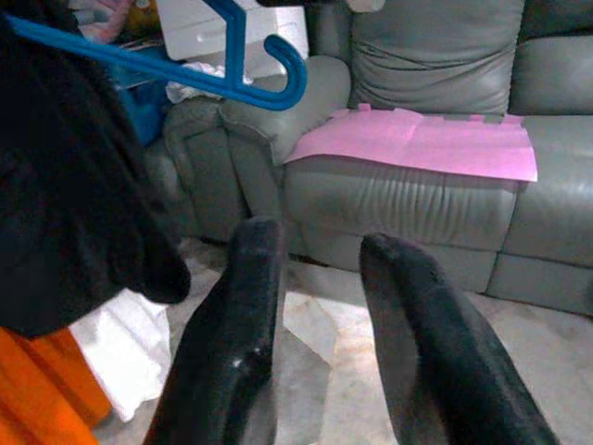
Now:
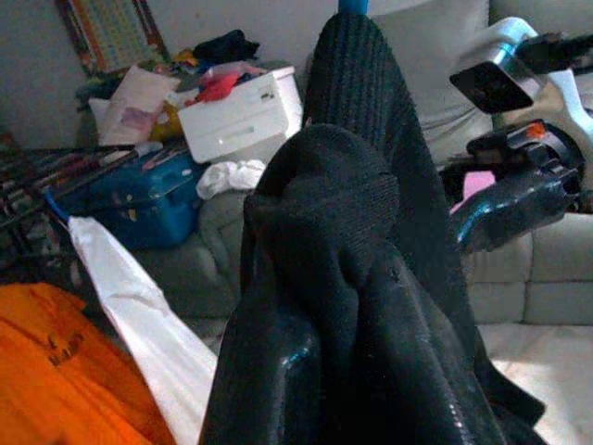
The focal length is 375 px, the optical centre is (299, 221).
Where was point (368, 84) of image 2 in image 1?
moved
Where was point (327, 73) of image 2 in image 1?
moved
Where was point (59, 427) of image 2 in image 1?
out of view
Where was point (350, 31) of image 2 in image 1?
moved
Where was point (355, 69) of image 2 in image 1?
moved
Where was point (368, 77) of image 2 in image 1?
moved
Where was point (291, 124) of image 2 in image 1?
[282, 32]
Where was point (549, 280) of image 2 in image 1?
[523, 254]
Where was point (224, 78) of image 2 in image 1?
out of view
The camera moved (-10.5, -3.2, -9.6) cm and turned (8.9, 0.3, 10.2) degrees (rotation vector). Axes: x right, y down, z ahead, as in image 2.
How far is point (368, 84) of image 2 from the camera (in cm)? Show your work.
Same point in image 1: it moved, so can't triangulate
Depth by eye ≈ 10.2 cm
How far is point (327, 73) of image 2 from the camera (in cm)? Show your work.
Same point in image 1: it moved, so can't triangulate
Depth by eye ≈ 10.2 cm
